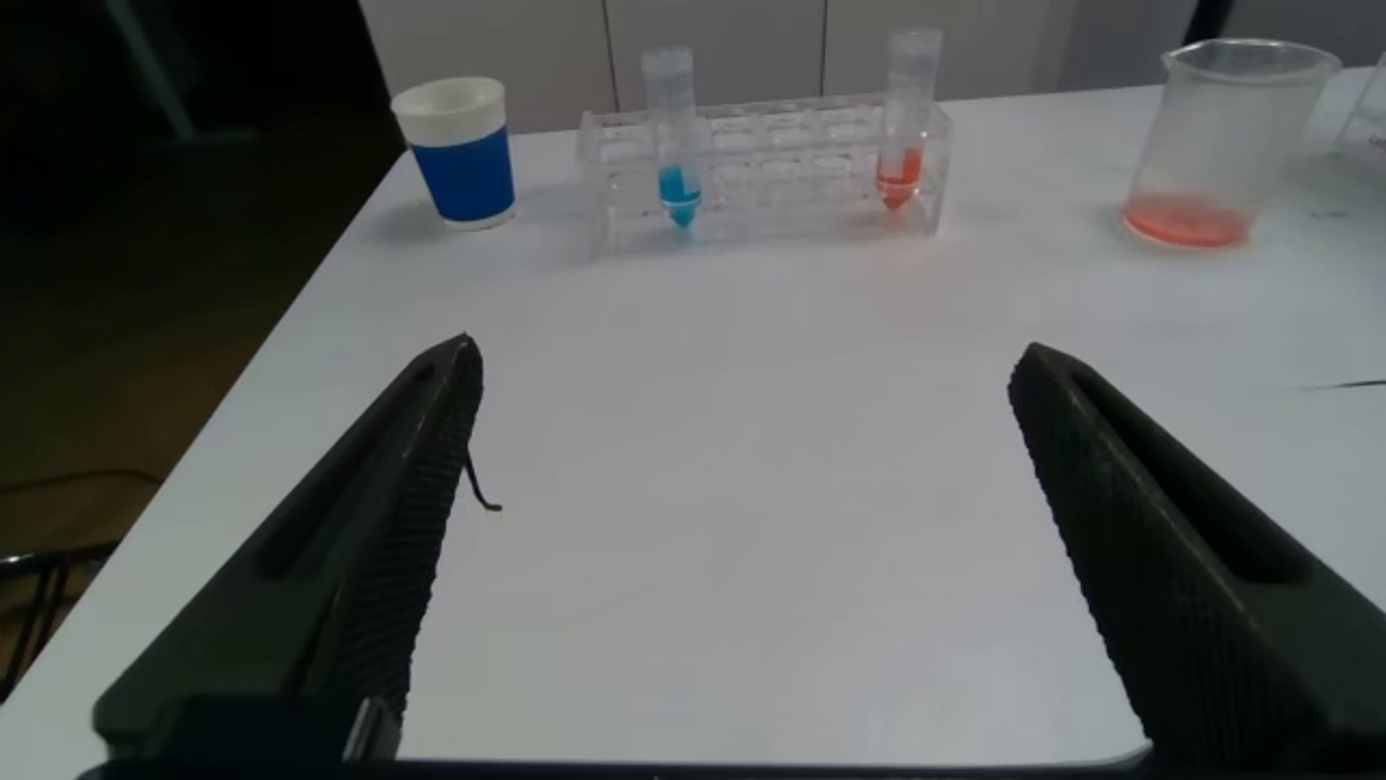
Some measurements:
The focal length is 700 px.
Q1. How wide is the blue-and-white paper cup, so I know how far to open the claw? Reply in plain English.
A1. From the image, the width of the blue-and-white paper cup is estimated at 6.3 centimeters.

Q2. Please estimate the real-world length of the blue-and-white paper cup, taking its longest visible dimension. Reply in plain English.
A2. Measured along its longest side, the blue-and-white paper cup is about 10.7 centimeters.

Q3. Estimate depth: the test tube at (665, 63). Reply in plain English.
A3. The range from the camera to the test tube at (665, 63) is 43.6 centimeters.

